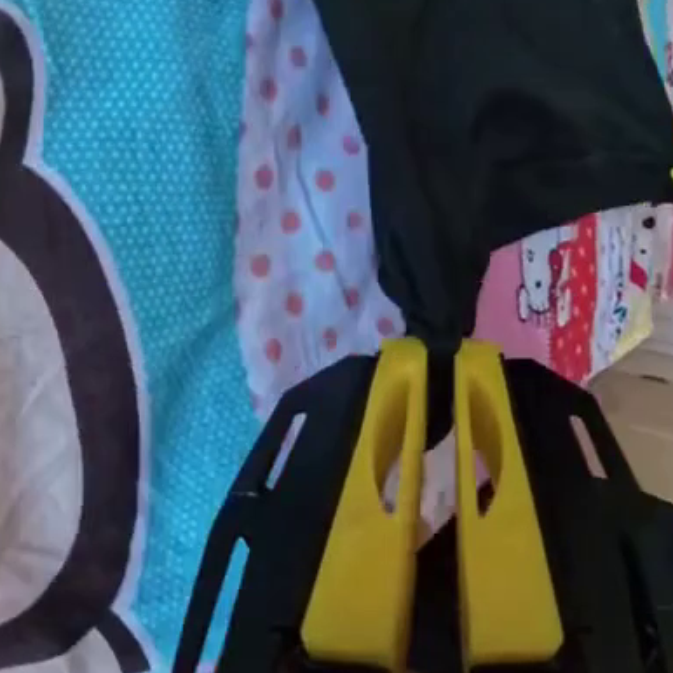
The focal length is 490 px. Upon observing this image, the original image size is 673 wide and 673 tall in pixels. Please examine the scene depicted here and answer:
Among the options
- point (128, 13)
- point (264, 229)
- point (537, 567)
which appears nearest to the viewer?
point (537, 567)

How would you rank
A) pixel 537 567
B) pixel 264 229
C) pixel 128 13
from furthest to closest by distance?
pixel 264 229 → pixel 128 13 → pixel 537 567

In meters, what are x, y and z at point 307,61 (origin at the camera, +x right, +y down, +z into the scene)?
(-0.015, -0.104, 0.174)

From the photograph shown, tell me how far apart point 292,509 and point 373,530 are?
0.015 meters

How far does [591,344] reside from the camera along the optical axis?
390mm

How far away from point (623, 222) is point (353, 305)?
377 mm

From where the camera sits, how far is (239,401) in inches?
6.82

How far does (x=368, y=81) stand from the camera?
0.562 feet

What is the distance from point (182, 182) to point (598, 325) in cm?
38.1

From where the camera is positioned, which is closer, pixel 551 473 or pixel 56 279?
pixel 551 473

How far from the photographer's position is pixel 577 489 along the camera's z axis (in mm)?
76

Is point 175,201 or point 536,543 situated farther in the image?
point 175,201

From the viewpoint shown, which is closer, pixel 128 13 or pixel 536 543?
pixel 536 543

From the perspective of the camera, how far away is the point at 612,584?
0.060m

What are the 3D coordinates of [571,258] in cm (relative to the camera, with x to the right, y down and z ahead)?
(17.4, -6.0, 33.9)

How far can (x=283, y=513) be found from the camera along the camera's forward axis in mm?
81

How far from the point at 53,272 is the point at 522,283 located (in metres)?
0.251

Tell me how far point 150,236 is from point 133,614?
0.386 feet

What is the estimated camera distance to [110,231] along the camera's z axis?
0.449 ft

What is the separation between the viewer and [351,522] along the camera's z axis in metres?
0.078

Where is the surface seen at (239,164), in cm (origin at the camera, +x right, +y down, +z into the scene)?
(-3.4, -5.8, 16.3)

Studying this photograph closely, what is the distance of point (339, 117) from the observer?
18.8 centimetres

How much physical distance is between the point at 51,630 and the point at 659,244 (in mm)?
727
